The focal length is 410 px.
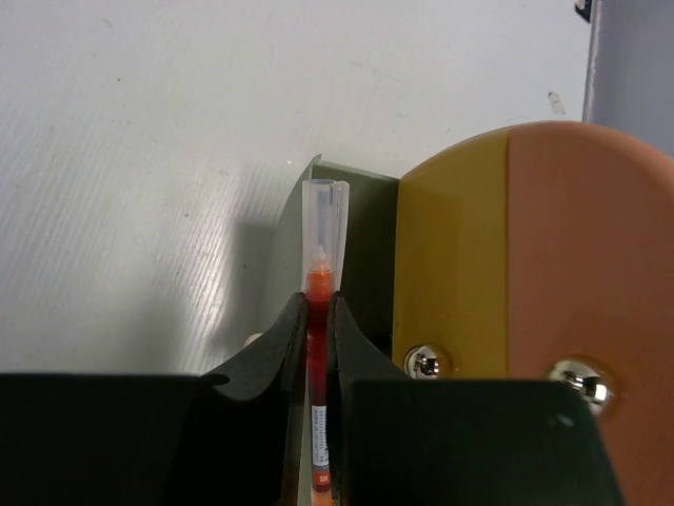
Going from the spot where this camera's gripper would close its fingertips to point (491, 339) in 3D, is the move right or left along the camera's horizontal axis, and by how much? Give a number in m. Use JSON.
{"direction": "right", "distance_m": 0.072}

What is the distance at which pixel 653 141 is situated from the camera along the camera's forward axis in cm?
47.4

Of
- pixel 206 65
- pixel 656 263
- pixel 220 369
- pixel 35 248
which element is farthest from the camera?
pixel 206 65

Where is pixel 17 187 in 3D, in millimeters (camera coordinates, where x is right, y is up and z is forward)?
(-190, 43, 243)

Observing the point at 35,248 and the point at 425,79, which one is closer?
the point at 35,248

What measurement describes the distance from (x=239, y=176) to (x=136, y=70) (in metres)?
0.099

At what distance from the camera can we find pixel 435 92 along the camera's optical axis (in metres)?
0.409

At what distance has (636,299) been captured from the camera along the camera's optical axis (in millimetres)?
129

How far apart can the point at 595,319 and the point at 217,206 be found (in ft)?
0.796

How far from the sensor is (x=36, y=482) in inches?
1.14

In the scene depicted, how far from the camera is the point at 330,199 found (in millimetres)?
128

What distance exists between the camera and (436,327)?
0.671 ft

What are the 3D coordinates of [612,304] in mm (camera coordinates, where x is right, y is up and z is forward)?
(90, -15, 134)

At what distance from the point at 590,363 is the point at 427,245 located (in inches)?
3.95

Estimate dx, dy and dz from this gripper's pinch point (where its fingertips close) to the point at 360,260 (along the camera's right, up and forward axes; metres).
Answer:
(0.020, 0.016, 0.095)

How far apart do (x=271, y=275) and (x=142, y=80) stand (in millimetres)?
162

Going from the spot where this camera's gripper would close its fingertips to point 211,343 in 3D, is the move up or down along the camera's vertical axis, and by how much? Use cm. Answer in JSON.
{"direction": "down", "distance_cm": 4.1}

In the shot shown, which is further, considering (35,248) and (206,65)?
(206,65)

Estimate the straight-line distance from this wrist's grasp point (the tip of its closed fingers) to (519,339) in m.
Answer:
0.081

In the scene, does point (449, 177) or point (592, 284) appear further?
point (449, 177)

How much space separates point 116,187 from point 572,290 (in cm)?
26.5

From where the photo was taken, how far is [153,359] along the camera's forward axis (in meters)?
0.266

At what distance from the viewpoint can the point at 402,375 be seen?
0.079 m

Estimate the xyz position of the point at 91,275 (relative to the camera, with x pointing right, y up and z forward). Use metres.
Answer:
(-0.154, -0.010, 0.255)

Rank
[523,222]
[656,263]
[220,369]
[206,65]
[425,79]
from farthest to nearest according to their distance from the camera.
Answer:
[425,79] > [206,65] > [523,222] > [656,263] > [220,369]

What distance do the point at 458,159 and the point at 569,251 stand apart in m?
0.078

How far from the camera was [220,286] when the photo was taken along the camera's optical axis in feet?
0.956
